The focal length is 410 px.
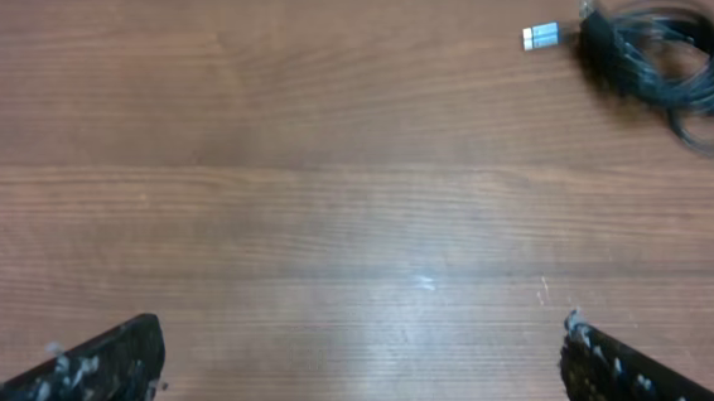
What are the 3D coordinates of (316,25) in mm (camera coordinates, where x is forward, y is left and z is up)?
(342, 34, 147)

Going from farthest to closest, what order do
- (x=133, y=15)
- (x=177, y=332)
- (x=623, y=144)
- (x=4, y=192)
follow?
1. (x=133, y=15)
2. (x=623, y=144)
3. (x=4, y=192)
4. (x=177, y=332)

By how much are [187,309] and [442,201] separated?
0.18 metres

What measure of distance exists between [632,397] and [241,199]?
9.79 inches

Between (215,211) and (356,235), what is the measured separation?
96 mm

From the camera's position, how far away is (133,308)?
253 millimetres

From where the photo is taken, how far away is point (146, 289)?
257mm

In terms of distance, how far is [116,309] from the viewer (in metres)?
0.25

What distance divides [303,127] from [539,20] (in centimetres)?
23.3

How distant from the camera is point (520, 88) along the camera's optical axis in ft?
1.07

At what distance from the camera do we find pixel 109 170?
28.6cm

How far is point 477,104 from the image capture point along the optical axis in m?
0.32

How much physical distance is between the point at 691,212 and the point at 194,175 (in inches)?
14.14

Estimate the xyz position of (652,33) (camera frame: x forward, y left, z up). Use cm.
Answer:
(31.9, -23.9, 13.5)

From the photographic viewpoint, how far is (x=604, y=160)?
30.4cm

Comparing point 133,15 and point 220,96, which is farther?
point 133,15

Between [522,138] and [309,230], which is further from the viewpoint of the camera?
[522,138]

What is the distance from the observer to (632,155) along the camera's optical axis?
307mm

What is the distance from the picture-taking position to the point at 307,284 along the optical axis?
0.860 ft

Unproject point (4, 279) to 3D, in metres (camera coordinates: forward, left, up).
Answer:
(0.256, 0.217, -0.049)

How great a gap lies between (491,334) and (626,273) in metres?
0.11

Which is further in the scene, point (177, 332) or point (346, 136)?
point (346, 136)

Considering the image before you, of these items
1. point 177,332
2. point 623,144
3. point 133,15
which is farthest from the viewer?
point 133,15
